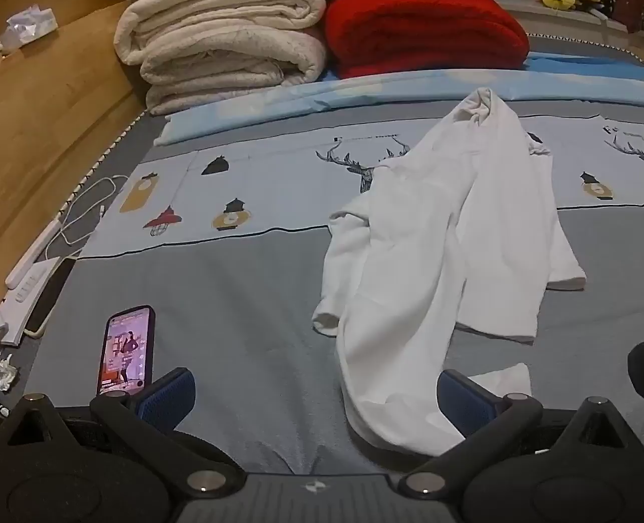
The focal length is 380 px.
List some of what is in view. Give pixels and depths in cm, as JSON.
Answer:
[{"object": "lit phone", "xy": [128, 348], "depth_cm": 42.2}, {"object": "red blanket", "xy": [424, 33], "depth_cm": 82.6}, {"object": "small white garment", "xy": [449, 248], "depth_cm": 42.0}, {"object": "grey bed sheet", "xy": [238, 308], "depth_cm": 44.8}, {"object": "wooden headboard", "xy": [13, 148], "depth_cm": 57.4}]

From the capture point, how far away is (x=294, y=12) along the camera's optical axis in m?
0.847

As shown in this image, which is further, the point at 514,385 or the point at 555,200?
the point at 555,200

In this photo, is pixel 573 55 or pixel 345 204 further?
pixel 573 55

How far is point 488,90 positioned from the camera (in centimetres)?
67.4

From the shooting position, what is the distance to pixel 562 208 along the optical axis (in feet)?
1.575

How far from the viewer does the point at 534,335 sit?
339 millimetres

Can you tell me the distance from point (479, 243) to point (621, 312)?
0.208m

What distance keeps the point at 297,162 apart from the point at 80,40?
75.5cm

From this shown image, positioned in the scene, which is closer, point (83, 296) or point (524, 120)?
point (83, 296)

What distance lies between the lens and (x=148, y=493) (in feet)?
0.155

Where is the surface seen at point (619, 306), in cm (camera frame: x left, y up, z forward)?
(-36.2, -4.9, 34.4)

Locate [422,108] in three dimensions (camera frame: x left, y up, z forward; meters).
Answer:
(-0.222, 0.343, 0.764)

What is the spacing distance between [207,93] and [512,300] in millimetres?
952

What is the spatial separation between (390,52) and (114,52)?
814 millimetres

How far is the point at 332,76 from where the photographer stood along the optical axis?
0.969 m

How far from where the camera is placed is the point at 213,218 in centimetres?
58.8

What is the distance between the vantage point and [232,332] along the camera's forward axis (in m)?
0.423
